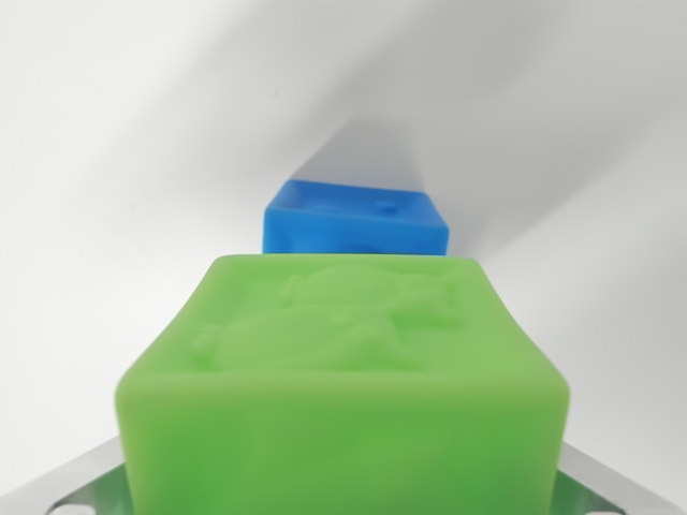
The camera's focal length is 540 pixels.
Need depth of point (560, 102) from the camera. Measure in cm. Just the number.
19.4

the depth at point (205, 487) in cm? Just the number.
7.4

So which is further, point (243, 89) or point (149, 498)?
point (243, 89)

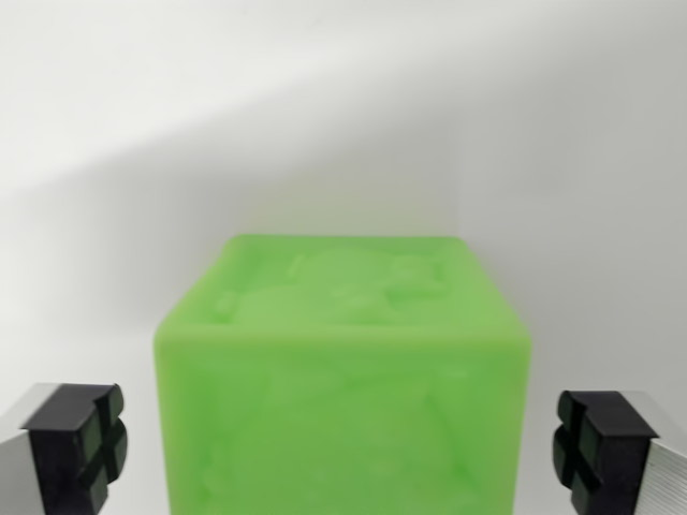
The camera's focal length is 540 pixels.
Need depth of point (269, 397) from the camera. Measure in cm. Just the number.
8.0

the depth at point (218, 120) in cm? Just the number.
11.8

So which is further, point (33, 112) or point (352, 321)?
point (33, 112)

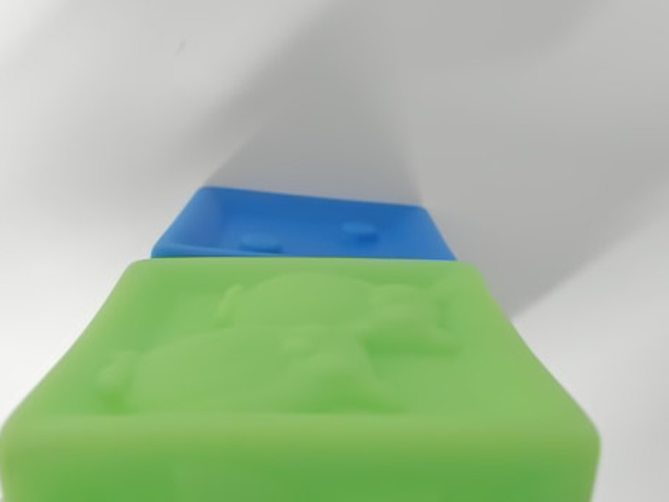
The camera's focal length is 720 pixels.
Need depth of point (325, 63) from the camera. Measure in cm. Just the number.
15.8

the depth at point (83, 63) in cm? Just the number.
15.6

